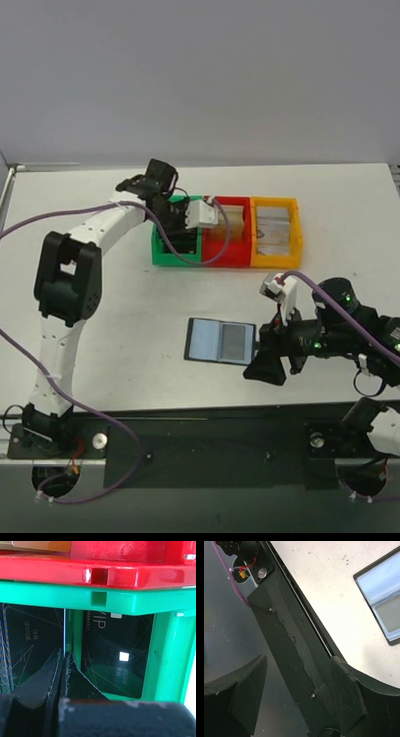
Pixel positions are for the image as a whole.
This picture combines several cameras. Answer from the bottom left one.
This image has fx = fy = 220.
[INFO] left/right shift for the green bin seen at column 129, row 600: right by 2.8 centimetres
